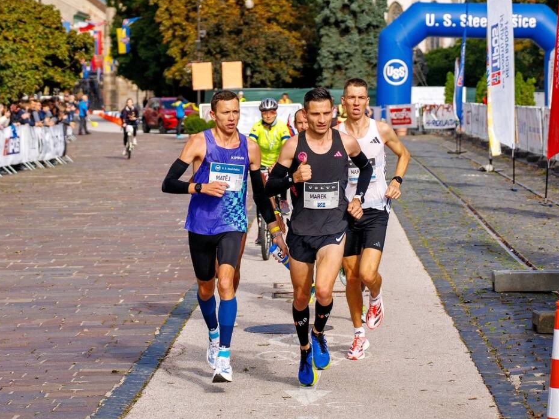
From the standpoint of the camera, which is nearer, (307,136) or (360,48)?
(307,136)

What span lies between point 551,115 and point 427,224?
287cm

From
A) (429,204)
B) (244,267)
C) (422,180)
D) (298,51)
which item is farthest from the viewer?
(298,51)

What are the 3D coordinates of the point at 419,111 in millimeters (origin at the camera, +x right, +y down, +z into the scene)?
(6147, -4318, 48106)

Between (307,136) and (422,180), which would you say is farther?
(422,180)

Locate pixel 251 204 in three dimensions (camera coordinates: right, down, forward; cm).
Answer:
(-48, -8, 1872)

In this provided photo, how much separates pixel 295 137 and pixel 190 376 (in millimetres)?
1676

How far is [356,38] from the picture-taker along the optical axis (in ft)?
223

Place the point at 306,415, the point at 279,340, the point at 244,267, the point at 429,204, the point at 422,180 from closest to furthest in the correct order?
1. the point at 306,415
2. the point at 279,340
3. the point at 244,267
4. the point at 429,204
5. the point at 422,180

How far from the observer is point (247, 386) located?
6789 millimetres

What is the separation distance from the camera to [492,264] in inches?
465

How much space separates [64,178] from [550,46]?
75.0ft

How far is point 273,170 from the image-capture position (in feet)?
22.5

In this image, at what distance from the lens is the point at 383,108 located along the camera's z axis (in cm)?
4253

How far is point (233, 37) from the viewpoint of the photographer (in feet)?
185

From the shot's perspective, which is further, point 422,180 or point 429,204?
point 422,180

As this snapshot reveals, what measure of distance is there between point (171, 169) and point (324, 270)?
120 cm

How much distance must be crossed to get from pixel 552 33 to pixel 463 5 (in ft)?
11.6

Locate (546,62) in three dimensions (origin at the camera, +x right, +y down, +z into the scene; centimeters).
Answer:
(986, -546, 4048)

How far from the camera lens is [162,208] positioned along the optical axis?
18.3 meters

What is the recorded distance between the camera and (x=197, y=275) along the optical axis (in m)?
7.15

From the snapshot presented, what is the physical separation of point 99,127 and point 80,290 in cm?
4792

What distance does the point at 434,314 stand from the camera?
9.03m
